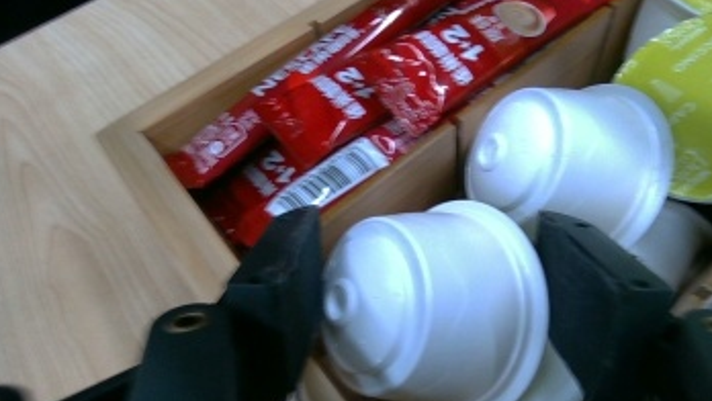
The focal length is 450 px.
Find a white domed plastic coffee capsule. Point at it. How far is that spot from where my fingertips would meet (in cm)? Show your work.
Where the fingertips would meet: pixel (427, 254), depth ≈ 11.2 cm
White domed plastic coffee capsule: pixel (571, 150), depth ≈ 10.2 cm
Ahead = object depth - fingertip depth = 10.2 - 11.2 = -1.0 cm
Right of the fingertips ≈ 3.2 cm
Down from the fingertips ≈ -2.5 cm
Total distance = √(ahead² + right² + down²) = √((-1.0)² + 3.2² + (-2.5)²) = 4.2 cm
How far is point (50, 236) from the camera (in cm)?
21.5
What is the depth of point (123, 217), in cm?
21.6
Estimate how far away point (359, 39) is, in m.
0.141
